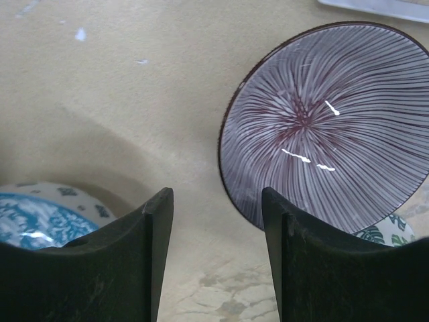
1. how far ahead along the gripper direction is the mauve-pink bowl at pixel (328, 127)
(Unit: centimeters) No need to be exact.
4
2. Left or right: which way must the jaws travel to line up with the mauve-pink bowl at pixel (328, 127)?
right
